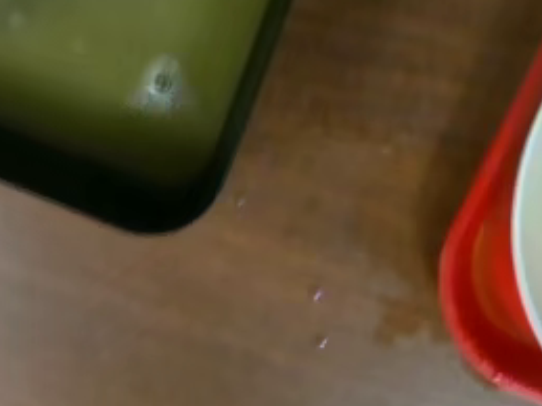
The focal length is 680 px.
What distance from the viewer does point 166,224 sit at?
0.755 ft

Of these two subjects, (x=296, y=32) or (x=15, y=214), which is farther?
(x=15, y=214)

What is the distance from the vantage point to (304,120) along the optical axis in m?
0.245

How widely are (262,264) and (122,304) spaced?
0.058m

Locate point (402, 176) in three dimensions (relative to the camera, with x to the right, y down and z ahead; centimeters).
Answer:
(4.6, -0.9, 24.7)

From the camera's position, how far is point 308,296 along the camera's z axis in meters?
0.259

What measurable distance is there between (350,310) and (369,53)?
95 mm

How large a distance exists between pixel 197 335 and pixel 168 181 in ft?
0.208

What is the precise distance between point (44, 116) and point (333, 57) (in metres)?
0.107

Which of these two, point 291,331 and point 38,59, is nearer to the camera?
point 38,59

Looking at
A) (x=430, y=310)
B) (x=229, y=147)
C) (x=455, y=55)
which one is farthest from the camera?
(x=430, y=310)

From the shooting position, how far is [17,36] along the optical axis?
24.1 centimetres

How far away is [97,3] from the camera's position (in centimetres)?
23.7

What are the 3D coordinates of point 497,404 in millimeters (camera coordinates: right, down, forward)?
(86, 78, 265)

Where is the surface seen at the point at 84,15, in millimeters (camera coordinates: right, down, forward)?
(-66, -66, 238)

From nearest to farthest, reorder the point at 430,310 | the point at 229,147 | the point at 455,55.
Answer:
the point at 229,147 < the point at 455,55 < the point at 430,310

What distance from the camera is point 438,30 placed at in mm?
236

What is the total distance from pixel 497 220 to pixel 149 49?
0.136 m

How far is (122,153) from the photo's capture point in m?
0.248

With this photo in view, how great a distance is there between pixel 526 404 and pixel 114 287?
16.5 centimetres

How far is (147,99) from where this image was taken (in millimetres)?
243

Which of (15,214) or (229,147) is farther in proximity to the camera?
(15,214)

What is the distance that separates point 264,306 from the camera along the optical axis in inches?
10.28
